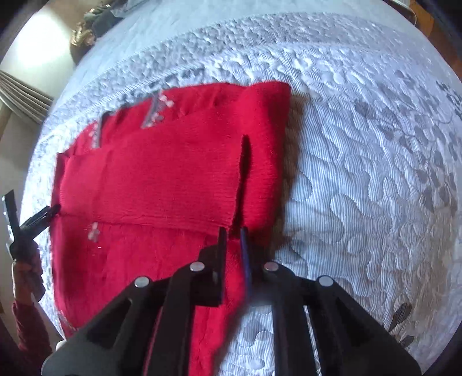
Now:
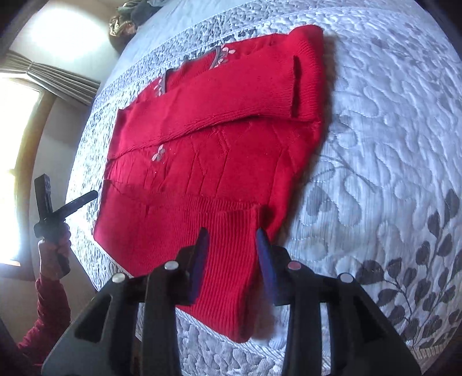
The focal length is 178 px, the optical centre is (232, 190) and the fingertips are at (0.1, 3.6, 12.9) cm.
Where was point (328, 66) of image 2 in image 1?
[289, 155]
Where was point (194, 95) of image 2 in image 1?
[123, 167]
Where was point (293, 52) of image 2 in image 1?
[244, 128]
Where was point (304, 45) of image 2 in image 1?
[261, 119]
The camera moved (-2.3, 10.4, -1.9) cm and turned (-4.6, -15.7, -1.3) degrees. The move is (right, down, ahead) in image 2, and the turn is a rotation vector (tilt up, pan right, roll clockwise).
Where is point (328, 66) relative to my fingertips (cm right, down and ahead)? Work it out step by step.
In image 1: (289, 155)
Lens distortion: too large to triangulate
Estimated depth: about 14.5 cm
Right of the camera: about 11.1 cm
Down from the camera: about -14.4 cm
Offset = (right, down, depth) - fingertips = (11.1, -14.4, 14.5) - (0.1, 3.6, 12.9) = (11.0, -18.0, 1.6) cm
Is that point where the fingertips would close? no
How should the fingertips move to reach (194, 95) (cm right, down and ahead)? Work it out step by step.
In image 1: (123, 167)
Lens distortion: too large to triangulate
Estimated depth: about 25.5 cm
Right of the camera: about -6.2 cm
Down from the camera: about -15.4 cm
Offset = (right, down, depth) - fingertips = (-6.2, -15.4, 25.5) - (0.1, 3.6, 12.9) = (-6.3, -19.0, 12.6) cm
Is that point where the fingertips would close? no
